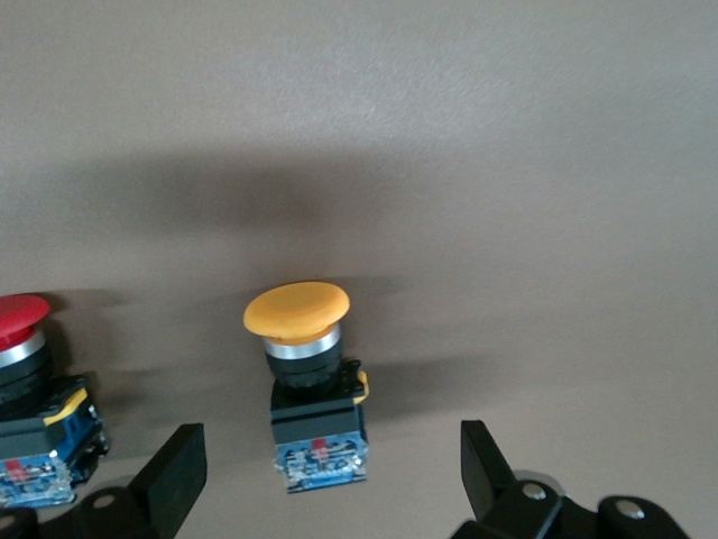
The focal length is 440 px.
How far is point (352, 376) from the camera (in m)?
0.180
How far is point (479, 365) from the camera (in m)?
0.197
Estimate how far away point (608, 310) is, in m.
0.194
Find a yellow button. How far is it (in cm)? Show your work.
Location: (295, 311)
Endpoints: (243, 321), (350, 303)
Span in the image = √((350 − 243)² + (321 − 303)²) = 109 px
Physical span ≈ 4.0 cm
Depth = focal length × physical span / span in the image = 440 × 4.0 / 109 = 16.1 cm
